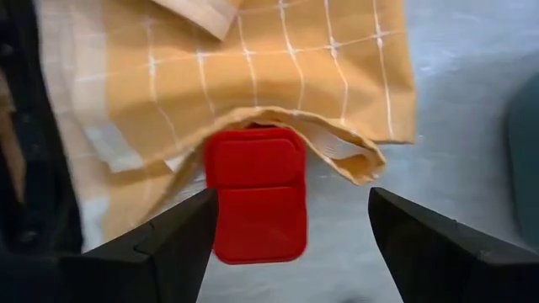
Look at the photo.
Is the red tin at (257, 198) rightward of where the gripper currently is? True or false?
false
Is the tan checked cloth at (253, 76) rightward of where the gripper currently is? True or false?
false
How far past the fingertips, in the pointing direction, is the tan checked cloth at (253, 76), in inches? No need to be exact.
4 in forward.
